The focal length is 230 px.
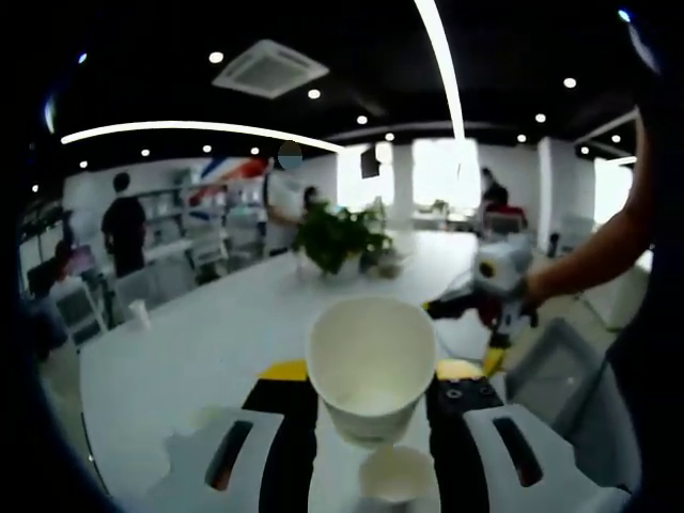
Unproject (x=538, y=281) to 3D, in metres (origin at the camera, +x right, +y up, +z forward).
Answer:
(0.293, -0.031, 0.303)

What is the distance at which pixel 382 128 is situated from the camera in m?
4.391

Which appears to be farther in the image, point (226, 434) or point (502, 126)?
point (502, 126)

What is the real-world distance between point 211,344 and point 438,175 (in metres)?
5.424

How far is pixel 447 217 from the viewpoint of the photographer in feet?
10.349

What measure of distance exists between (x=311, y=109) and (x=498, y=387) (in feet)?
14.935

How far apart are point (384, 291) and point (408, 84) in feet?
11.191

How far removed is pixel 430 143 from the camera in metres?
4.766

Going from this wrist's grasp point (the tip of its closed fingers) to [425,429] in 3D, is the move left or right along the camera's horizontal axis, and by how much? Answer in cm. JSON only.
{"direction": "right", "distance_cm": 9.9}

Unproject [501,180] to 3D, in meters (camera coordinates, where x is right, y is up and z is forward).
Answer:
(3.126, 1.892, 4.265)

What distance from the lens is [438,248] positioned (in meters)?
1.330

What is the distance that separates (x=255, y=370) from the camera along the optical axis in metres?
0.417

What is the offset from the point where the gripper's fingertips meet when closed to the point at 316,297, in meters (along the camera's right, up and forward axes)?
(-0.163, -0.069, 0.652)

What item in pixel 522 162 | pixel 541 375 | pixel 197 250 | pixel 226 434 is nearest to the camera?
pixel 226 434

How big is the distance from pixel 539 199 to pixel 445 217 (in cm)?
289.8

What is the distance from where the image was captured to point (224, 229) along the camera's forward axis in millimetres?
2560

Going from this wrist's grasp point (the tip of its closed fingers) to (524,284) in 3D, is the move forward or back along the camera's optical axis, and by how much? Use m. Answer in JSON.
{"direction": "forward", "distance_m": 0.169}

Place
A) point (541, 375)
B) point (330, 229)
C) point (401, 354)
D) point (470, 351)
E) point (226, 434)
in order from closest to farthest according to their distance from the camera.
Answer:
point (226, 434) < point (401, 354) < point (541, 375) < point (470, 351) < point (330, 229)

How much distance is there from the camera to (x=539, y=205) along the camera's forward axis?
398.0 centimetres

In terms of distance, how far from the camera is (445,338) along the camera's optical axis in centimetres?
51.2

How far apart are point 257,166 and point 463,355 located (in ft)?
20.799

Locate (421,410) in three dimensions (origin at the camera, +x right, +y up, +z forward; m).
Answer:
(0.096, -0.248, 0.316)

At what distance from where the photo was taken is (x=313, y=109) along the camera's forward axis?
11.396 ft

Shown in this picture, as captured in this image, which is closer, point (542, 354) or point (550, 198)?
point (542, 354)

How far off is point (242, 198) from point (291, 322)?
3730 mm

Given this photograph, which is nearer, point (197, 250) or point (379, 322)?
point (379, 322)

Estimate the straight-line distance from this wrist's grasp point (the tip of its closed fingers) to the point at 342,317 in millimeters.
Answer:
27
